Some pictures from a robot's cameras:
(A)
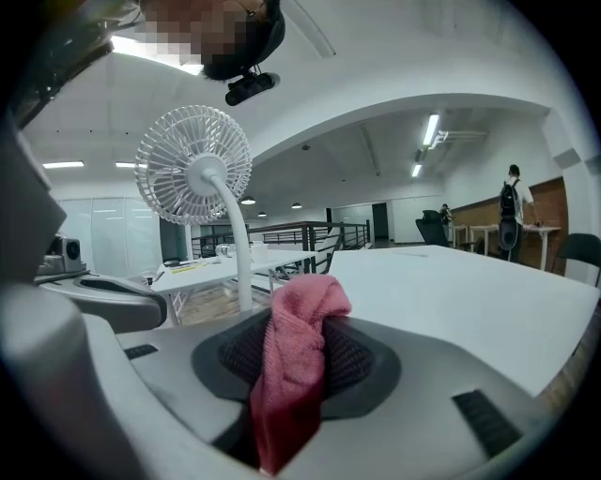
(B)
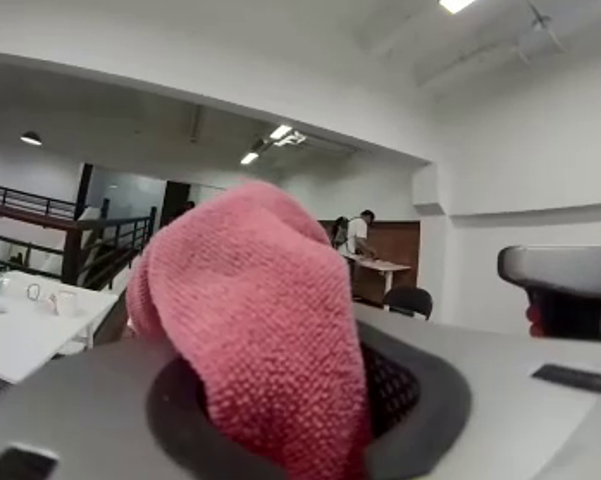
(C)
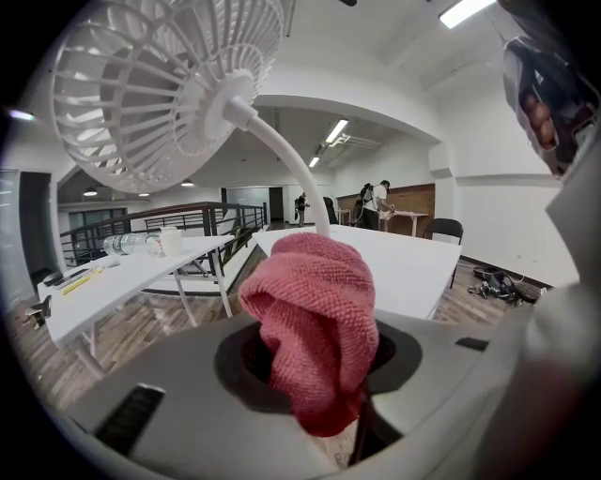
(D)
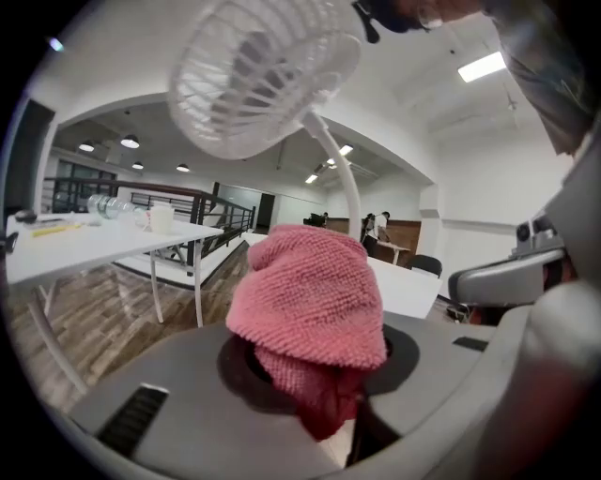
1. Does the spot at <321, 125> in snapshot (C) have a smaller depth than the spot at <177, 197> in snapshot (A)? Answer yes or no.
no
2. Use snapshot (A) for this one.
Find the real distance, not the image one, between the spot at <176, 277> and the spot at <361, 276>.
24.2 inches
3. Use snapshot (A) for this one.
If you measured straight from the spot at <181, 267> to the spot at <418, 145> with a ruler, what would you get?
224.0 inches
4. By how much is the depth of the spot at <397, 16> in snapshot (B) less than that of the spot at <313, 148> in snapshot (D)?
93.1 inches
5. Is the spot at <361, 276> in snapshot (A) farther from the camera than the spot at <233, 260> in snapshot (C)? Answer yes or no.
no
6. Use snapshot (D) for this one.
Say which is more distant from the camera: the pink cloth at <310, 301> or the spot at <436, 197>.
the spot at <436, 197>
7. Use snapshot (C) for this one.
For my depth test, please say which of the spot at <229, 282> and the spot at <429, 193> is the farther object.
the spot at <429, 193>
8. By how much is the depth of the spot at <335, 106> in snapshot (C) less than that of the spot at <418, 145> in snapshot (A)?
68.6 inches
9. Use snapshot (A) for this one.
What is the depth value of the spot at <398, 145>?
130.5 inches
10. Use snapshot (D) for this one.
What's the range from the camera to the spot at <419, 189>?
103.2 inches
